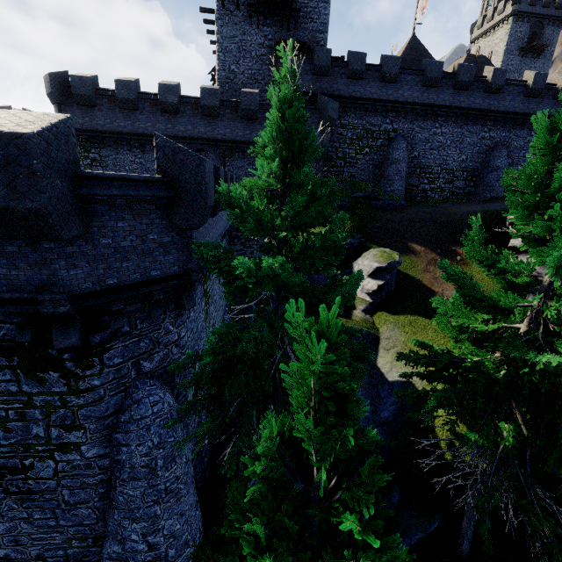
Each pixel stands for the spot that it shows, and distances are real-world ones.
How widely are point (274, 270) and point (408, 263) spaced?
13.8 m

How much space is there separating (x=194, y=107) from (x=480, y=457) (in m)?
26.1

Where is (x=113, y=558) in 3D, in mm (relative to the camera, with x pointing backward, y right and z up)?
(-8812, -5246, -8716)

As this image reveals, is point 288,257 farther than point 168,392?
No

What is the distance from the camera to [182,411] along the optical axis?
25.8 feet

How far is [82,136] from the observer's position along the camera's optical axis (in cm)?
2195

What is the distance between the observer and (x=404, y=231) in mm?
19812

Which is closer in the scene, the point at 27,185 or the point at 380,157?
the point at 27,185

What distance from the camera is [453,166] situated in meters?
27.9

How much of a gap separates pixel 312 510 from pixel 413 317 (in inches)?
468

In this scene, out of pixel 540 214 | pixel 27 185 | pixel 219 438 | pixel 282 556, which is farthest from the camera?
pixel 219 438

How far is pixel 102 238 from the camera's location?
6328 millimetres

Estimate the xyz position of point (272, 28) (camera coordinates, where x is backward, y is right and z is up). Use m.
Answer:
(-24.59, -0.73, 22.10)

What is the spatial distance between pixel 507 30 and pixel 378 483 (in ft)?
254

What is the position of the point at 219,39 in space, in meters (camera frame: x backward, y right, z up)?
(-24.50, -5.40, 21.09)

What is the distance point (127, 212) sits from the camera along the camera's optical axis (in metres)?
6.61

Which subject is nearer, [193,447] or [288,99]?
[288,99]

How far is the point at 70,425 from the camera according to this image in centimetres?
761

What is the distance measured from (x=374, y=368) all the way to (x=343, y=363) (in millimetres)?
10980

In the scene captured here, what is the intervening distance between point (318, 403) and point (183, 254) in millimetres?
6135

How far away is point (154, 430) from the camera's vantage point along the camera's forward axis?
8.14 meters

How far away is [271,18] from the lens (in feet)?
79.9

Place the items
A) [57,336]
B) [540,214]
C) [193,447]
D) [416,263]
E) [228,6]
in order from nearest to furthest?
[540,214]
[57,336]
[193,447]
[416,263]
[228,6]
